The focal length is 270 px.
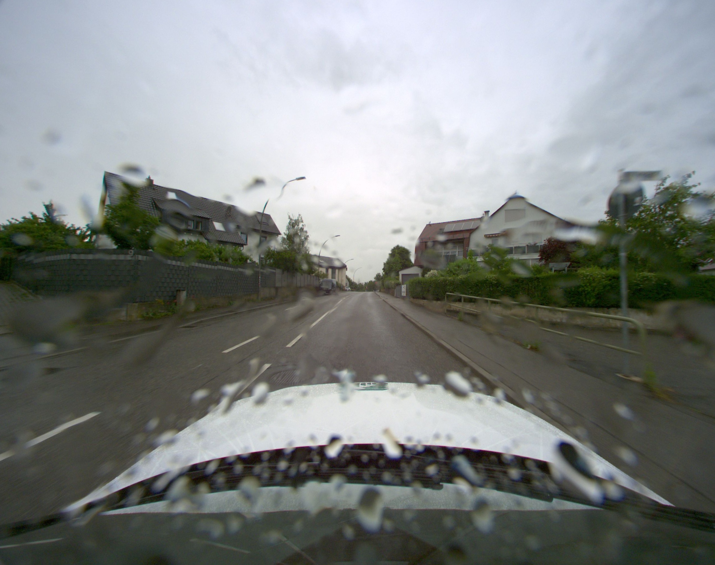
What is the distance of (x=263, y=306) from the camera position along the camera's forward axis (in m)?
18.1

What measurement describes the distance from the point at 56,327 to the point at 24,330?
25.1 inches

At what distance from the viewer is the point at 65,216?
22.2 metres

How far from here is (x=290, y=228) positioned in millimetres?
53994

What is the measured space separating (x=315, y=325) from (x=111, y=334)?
20.5 ft

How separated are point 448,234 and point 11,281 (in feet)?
128

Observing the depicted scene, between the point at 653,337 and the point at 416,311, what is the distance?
8615 mm

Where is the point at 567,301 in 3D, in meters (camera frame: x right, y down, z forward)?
(8.35, 0.82, 10.90)

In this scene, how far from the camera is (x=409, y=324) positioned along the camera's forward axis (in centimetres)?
991

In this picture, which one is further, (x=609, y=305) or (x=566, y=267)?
(x=566, y=267)

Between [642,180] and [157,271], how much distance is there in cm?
1498

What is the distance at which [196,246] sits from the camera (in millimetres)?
22671

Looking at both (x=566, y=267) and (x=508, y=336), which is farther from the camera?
(x=566, y=267)

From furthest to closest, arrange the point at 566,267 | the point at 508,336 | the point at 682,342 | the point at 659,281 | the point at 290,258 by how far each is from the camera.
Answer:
the point at 290,258, the point at 566,267, the point at 659,281, the point at 682,342, the point at 508,336

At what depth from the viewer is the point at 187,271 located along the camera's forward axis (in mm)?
13246

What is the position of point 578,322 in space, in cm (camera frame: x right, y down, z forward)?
(880, 169, 1089)

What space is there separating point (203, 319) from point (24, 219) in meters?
21.5

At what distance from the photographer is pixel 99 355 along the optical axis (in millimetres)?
6108

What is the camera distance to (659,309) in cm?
1038

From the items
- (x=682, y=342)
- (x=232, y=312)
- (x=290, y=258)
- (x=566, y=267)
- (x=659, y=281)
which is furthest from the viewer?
(x=290, y=258)

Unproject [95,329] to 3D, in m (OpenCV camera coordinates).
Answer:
(-8.65, 1.56, 8.66)

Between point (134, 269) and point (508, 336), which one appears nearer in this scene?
point (508, 336)

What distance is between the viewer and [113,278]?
33.7ft
